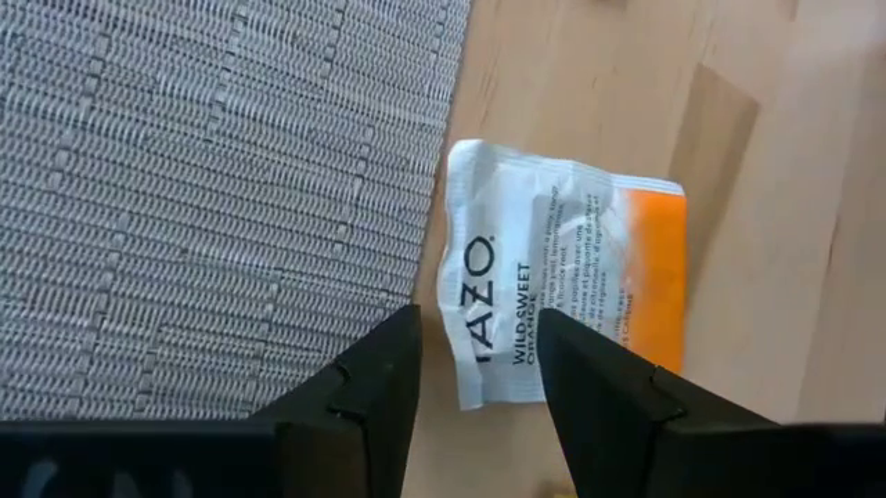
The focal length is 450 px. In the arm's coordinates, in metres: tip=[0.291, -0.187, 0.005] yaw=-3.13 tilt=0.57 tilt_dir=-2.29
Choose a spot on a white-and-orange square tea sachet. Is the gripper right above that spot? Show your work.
White-and-orange square tea sachet: pixel (561, 289)
Going straight down, the gripper lands at: (482, 330)
Gap right in the image ≈ 0.024 m
Gap up in the image ≈ 0.010 m
Image right, in the arm's axes = (cos(yaw), sin(yaw)) = (cos(-3.13), sin(-3.13)) = (-1.000, -0.012)
Image up, in the arm's axes = (-sin(yaw), cos(yaw)) = (0.012, -1.000)
Move = gap right · image right + gap up · image up = 0.024 · (-1.000, -0.012) + 0.010 · (0.012, -1.000) = (-0.024, -0.010) m
Target = tip + move = (0.291, -0.187) + (-0.024, -0.010) = (0.267, -0.197) m
Length of the move = √((-0.024)² + (-0.010)²) = 0.026 m
Lined up (within 0.02 m)? 0.026 ≥ 0.02, so no
